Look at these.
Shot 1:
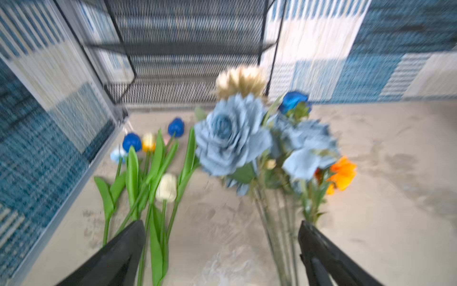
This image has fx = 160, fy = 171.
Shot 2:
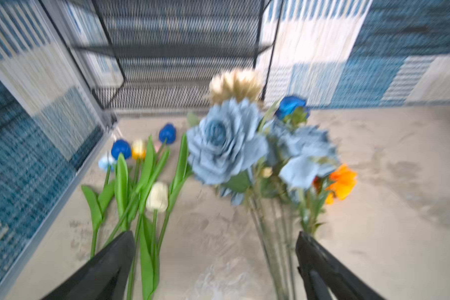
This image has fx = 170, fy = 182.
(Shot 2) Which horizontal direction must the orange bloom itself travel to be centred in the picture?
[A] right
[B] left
[B] left
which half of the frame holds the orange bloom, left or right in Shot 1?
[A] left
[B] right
[B] right
